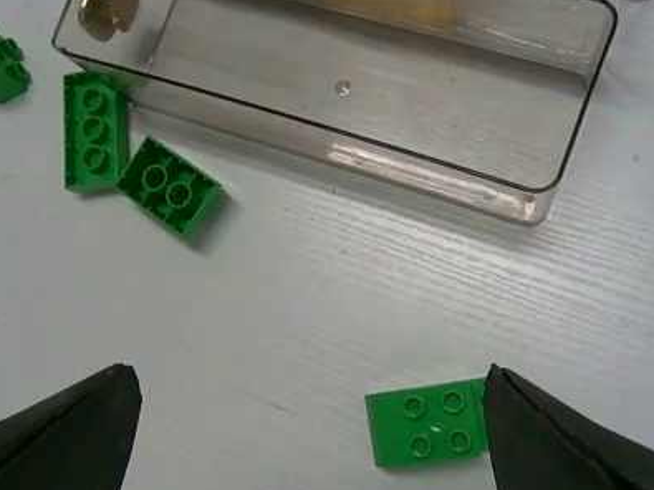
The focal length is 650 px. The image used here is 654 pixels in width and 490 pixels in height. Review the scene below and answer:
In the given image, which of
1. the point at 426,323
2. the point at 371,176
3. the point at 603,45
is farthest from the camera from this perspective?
the point at 371,176

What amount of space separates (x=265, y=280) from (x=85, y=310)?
0.334ft

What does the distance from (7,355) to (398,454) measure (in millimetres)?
223

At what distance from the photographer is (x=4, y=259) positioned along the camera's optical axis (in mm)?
362

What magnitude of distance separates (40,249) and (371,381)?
7.74 inches

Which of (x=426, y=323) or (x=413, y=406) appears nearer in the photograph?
(x=413, y=406)

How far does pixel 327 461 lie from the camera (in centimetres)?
29.7

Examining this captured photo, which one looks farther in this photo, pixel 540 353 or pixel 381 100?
pixel 381 100

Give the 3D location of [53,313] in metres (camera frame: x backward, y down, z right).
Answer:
(-0.348, 0.037, -0.147)

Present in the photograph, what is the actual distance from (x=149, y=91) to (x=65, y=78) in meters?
0.051

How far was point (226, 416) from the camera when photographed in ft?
1.028

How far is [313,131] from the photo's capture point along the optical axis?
12.56 inches

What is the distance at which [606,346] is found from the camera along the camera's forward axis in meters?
0.277

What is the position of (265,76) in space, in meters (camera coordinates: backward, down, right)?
(-0.343, -0.085, -0.031)

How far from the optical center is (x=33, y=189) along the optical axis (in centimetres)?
36.5

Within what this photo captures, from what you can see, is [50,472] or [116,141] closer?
[50,472]

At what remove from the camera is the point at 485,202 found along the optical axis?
303 mm

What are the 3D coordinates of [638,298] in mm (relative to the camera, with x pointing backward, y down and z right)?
(-278, 23, 136)

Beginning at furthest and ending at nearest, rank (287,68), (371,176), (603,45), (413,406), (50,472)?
(287,68) > (371,176) > (413,406) > (603,45) > (50,472)

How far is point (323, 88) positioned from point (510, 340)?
154 mm

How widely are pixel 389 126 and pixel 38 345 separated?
8.57 inches

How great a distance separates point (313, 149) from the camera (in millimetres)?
329

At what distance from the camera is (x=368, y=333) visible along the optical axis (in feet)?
0.998
